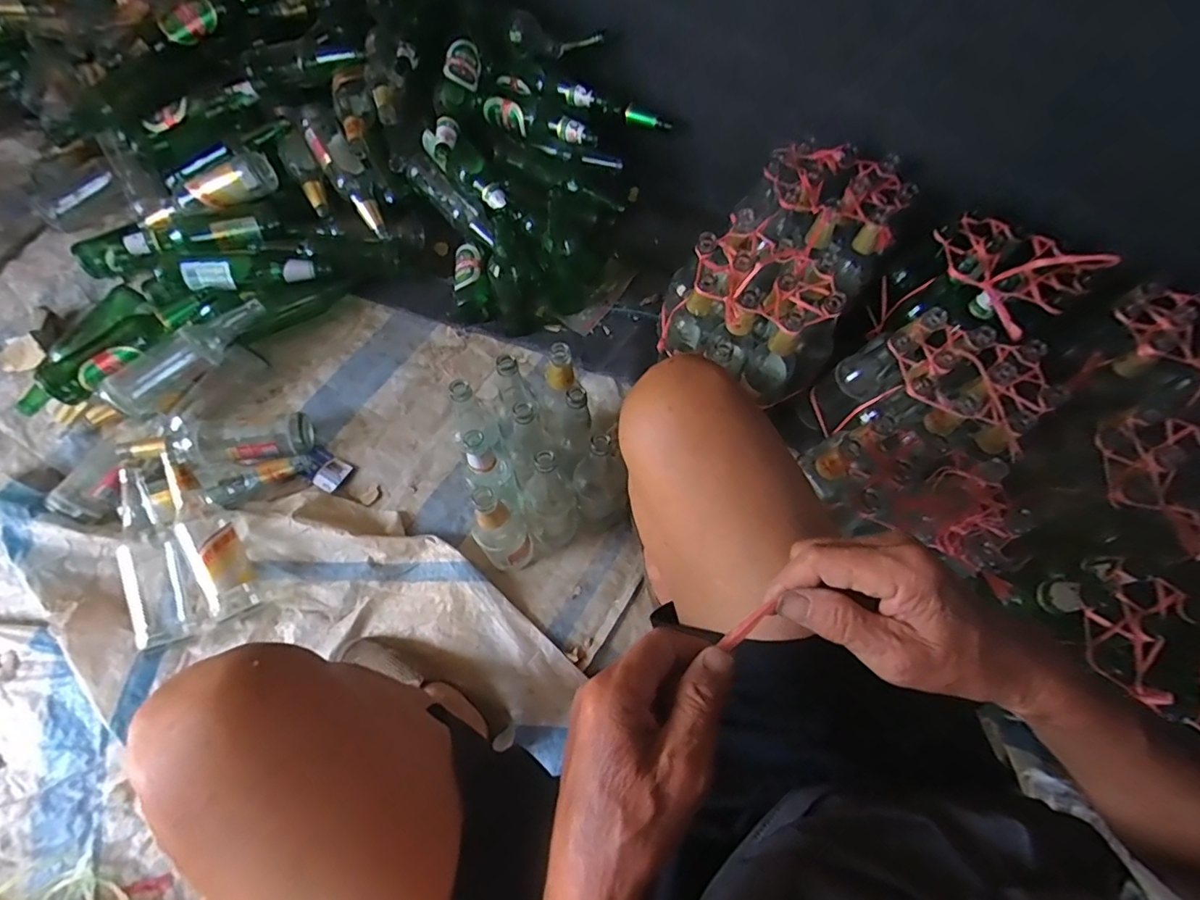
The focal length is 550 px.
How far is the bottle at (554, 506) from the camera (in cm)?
75.5
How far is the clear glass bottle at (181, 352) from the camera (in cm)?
90.0
